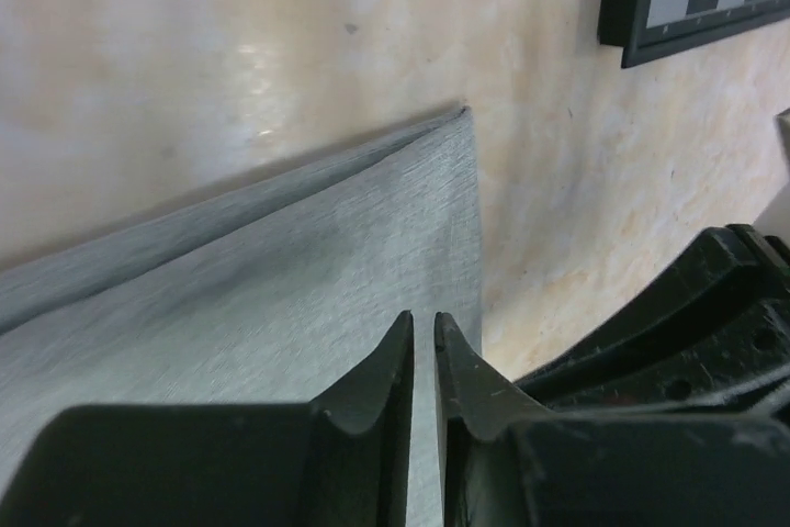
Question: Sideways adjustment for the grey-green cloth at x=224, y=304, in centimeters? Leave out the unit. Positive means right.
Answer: -6.2

